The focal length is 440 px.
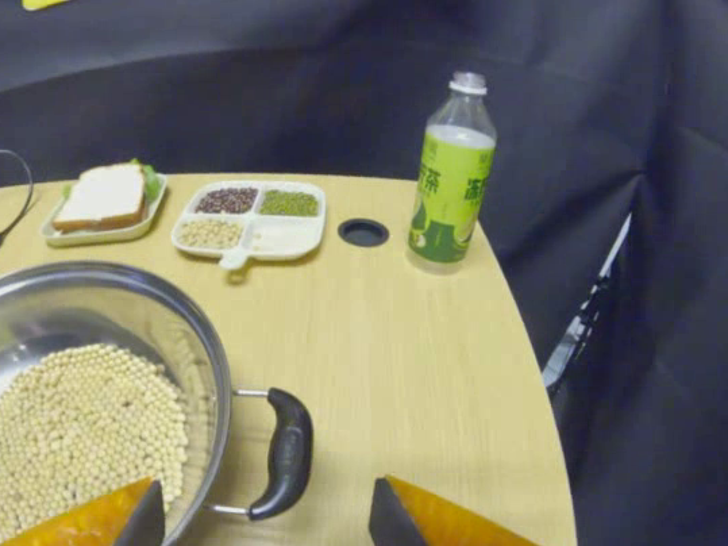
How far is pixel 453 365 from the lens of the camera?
0.345 metres

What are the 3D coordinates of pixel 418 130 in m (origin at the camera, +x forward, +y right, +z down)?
(0.688, 0.099, -0.268)

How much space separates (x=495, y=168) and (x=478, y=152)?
41.2 cm

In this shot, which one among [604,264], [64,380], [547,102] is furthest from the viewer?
[604,264]

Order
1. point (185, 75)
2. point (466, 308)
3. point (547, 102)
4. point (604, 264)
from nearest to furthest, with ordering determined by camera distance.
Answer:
1. point (466, 308)
2. point (185, 75)
3. point (547, 102)
4. point (604, 264)

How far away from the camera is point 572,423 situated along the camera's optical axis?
0.898 metres

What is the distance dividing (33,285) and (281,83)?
518 millimetres

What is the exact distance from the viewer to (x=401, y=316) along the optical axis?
387 millimetres

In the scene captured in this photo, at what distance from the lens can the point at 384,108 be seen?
662 mm

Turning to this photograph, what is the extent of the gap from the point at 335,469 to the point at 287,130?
1.945ft

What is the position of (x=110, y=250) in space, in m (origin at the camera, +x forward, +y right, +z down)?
(0.428, -0.282, -0.035)

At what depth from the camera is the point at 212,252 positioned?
1.345 ft

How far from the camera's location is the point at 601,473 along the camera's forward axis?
2.308 ft

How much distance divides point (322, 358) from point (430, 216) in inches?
7.19

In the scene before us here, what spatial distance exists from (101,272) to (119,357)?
0.244 ft

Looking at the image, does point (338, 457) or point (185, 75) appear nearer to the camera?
point (338, 457)

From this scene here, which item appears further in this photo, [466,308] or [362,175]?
[362,175]

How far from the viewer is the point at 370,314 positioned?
38.4cm

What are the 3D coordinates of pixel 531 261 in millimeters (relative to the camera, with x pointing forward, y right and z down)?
(872, 356, -35)

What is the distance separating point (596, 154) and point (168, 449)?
832mm

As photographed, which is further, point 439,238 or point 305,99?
point 305,99

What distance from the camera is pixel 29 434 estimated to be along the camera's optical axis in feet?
0.713

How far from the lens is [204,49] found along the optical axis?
562 millimetres
